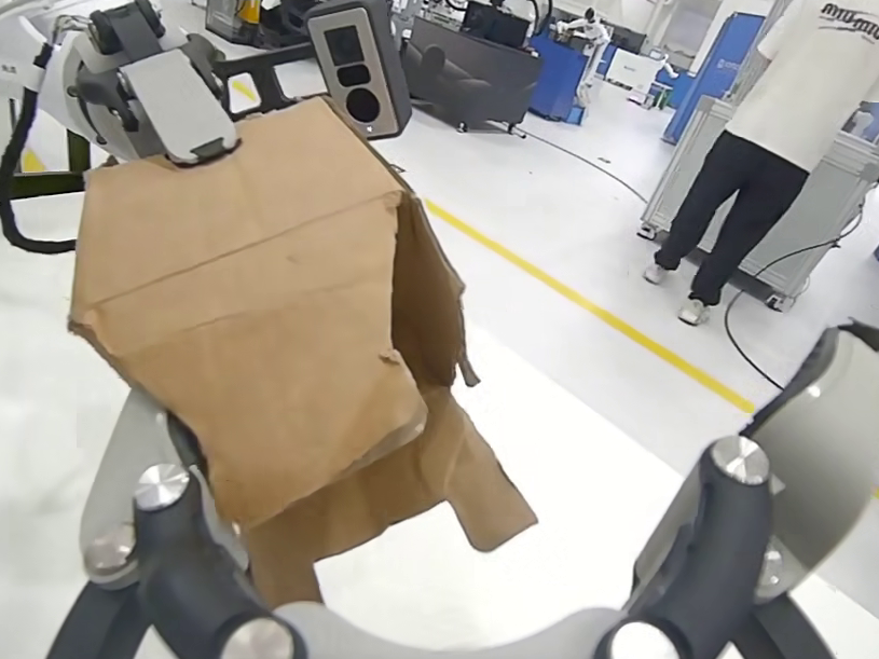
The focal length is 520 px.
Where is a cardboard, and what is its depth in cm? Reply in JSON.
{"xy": [277, 292], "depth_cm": 11.4}
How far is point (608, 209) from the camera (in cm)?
359.8
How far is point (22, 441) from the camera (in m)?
0.362
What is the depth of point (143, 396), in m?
0.105
